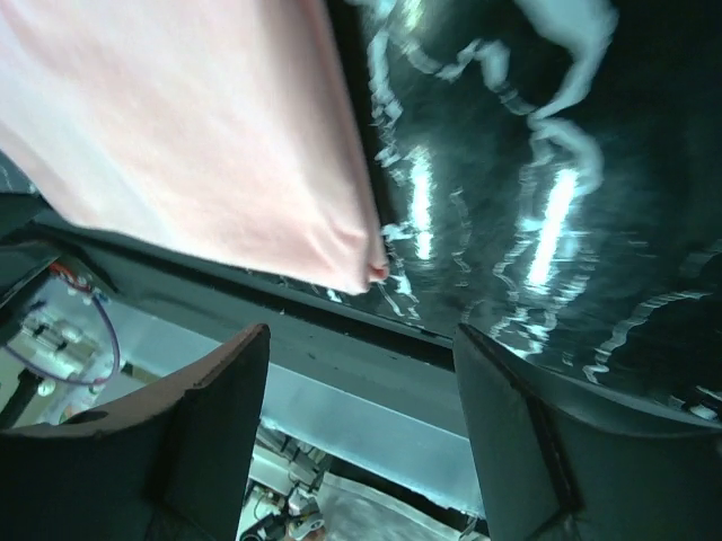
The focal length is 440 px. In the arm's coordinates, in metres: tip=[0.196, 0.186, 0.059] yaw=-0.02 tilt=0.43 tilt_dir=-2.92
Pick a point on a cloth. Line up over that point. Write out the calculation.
Cloth: at (182, 126)
Going straight down, the gripper lands at: (413, 226)
Error right in the picture ≈ -0.089 m
Error up in the picture ≈ 0.032 m
Picture right, in the arm's axes = (cos(yaw), sin(yaw)) = (cos(-0.02), sin(-0.02)) = (1.000, -0.020)
Picture up, in the arm's axes = (-sin(yaw), cos(yaw)) = (0.020, 1.000)
Move = error right * picture right + error up * picture up = -0.089 * (1.000, -0.020) + 0.032 * (0.020, 1.000) = (-0.088, 0.034) m
Target = tip + move = (0.196, 0.186) + (-0.088, 0.034) = (0.108, 0.220) m
Distance to move = sqrt((-0.088)^2 + 0.034^2) = 0.094 m
Lined up already (within 0.02 m)? 0.094 >= 0.02, so no
